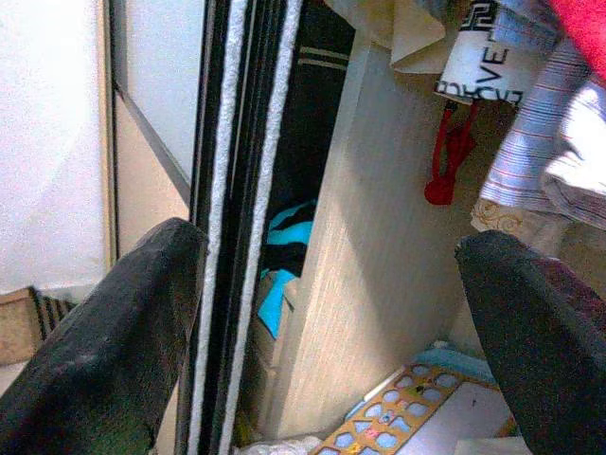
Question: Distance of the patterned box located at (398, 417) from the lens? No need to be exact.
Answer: 0.60 m.

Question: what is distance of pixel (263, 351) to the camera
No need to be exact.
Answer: 0.58 m.

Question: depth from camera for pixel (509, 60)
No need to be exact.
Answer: 0.20 m.

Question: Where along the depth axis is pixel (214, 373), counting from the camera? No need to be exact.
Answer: 0.44 m.

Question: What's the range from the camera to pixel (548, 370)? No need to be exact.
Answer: 0.07 m.

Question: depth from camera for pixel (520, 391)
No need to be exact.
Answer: 0.08 m.

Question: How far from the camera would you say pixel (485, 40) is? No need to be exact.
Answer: 0.22 m.

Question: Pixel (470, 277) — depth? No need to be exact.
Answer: 0.10 m.

